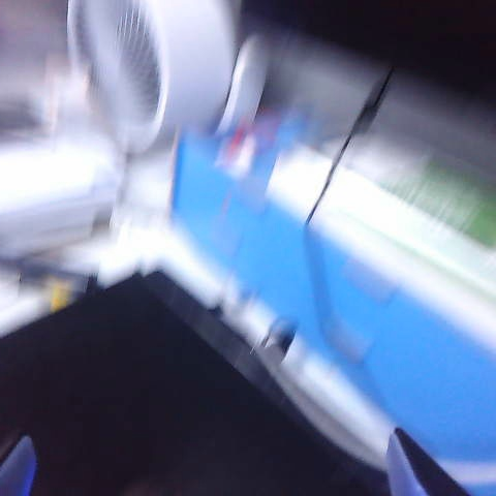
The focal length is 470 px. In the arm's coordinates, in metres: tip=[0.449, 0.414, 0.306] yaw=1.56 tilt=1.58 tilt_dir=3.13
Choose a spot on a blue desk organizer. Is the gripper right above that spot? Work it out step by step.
Blue desk organizer: pixel (362, 321)
Where the gripper would land: below the image
Gap right in the image: about 0.113 m
Gap up in the image: about 0.216 m
Image right, in the arm's axes = (cos(yaw), sin(yaw)) = (cos(1.56), sin(1.56)) = (0.011, 1.000)
Image up, in the arm's axes = (-sin(yaw), cos(yaw)) = (-1.000, 0.011)
Move = gap right * image right + gap up * image up = 0.113 * (0.011, 1.000) + 0.216 * (-1.000, 0.011) = (-0.215, 0.115) m
Target = tip + move = (0.449, 0.414) + (-0.215, 0.115) = (0.234, 0.529) m
Distance to move = sqrt((-0.215)^2 + 0.115^2) = 0.244 m
Lined up (within 0.02 m)? 0.244 >= 0.02, so no
